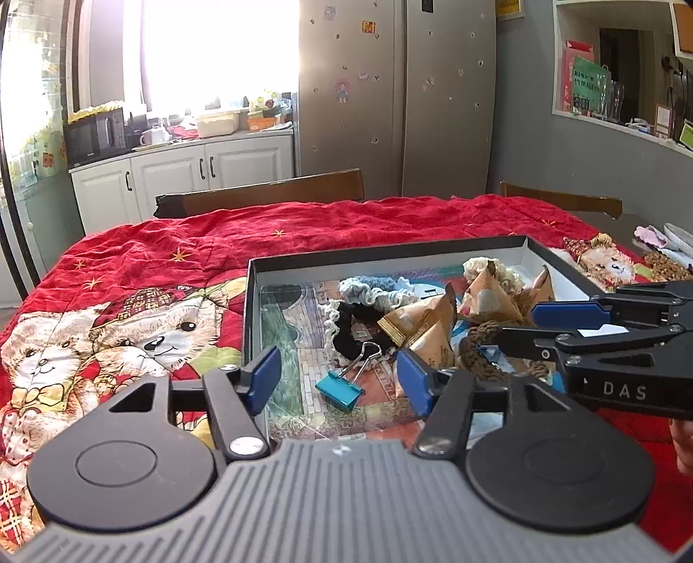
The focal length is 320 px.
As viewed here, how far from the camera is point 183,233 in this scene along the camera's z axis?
41.4 cm

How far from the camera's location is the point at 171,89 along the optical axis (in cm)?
160.8

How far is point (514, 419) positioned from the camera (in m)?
0.064

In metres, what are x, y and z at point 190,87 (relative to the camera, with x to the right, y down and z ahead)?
(-0.967, -1.197, 1.629)

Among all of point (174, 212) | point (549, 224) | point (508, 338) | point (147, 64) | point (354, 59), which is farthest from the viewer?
point (147, 64)

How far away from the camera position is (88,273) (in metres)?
0.329

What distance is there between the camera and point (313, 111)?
1.157 metres

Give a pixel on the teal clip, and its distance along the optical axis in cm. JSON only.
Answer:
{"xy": [340, 389], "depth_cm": 19.0}

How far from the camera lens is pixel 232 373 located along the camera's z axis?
0.100 m

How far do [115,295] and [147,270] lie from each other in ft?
0.185

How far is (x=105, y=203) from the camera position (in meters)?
1.448

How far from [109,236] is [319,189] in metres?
0.434

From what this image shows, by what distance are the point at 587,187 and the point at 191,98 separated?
217.1cm

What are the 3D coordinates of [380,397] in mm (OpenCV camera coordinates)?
(24, 79, 197)

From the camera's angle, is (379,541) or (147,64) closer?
(379,541)

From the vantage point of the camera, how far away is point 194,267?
343mm

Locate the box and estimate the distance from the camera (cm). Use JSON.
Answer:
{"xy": [558, 259], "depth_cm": 29.7}

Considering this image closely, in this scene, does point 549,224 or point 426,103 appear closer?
point 549,224

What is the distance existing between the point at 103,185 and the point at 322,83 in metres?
1.320
